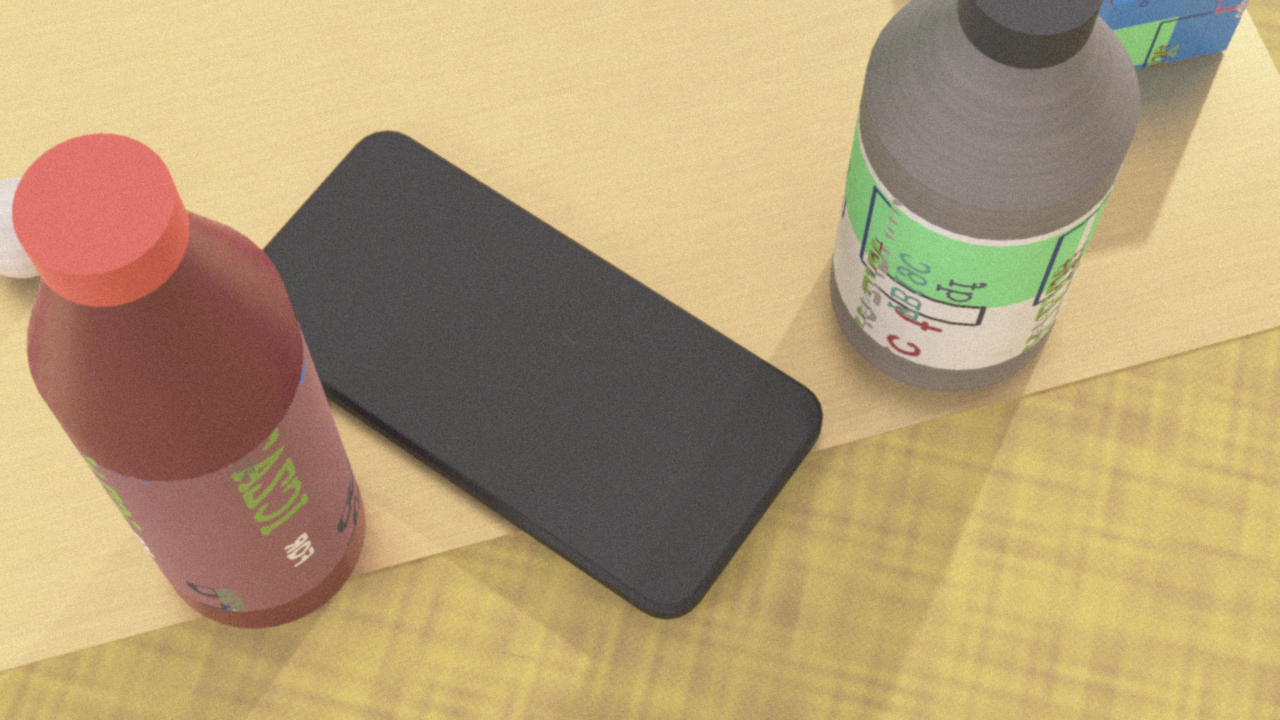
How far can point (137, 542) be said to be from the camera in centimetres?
52.5

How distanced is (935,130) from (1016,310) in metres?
0.072

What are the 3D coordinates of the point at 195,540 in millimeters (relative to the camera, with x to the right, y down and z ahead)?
(-102, 41, 453)

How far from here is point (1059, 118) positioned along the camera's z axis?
17.29 inches

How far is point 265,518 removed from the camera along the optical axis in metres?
0.453

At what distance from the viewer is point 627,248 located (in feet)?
1.842

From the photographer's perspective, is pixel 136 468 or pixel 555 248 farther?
pixel 555 248

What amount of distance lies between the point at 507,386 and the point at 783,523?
83 mm

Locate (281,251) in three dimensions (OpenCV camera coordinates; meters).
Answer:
(-0.100, -0.030, 0.552)

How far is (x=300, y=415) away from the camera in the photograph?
0.435 meters

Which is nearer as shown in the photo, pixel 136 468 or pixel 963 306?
pixel 136 468

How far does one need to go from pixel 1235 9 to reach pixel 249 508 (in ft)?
1.034

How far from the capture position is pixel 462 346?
1.770 feet

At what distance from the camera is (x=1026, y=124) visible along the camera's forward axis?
43.8 cm

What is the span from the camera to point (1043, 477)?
0.532 m

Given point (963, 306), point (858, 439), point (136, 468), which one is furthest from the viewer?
point (858, 439)

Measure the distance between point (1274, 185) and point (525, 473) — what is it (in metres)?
0.231
